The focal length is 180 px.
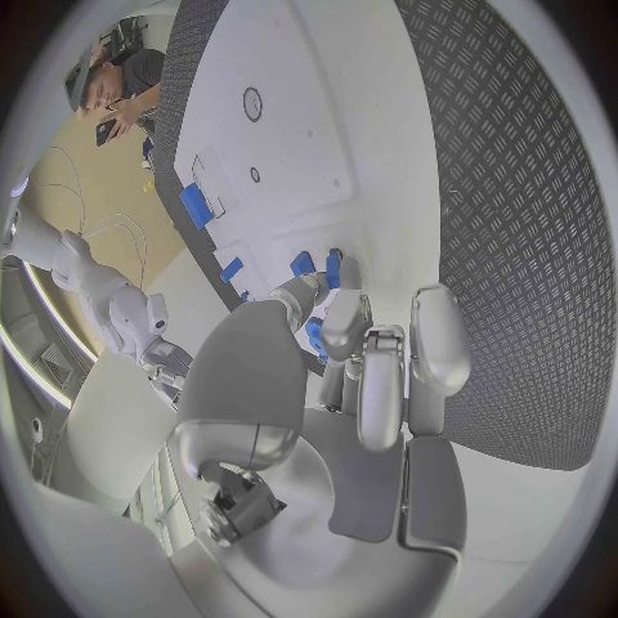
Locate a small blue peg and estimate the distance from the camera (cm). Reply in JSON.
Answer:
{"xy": [314, 337], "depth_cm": 23.9}

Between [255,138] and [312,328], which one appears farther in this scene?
[312,328]

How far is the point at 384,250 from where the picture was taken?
4.49 inches

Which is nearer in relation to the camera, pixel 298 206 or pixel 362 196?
pixel 362 196

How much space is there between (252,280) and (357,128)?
242 mm

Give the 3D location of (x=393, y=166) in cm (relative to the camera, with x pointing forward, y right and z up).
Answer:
(7.8, 4.4, 6.3)

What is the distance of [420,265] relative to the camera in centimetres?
10.4

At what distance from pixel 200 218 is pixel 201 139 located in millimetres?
105

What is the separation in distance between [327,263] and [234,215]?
154 mm

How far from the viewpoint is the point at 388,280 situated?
0.418 ft

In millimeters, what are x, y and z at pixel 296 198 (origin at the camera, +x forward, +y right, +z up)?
(128, -12, 71)

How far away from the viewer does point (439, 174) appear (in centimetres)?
7.1

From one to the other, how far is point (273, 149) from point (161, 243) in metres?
1.963

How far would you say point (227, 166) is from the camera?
0.156 metres

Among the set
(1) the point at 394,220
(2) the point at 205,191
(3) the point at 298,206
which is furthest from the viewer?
(2) the point at 205,191

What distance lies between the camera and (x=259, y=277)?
262 millimetres

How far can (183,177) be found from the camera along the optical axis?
0.788 feet

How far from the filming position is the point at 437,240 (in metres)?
0.087
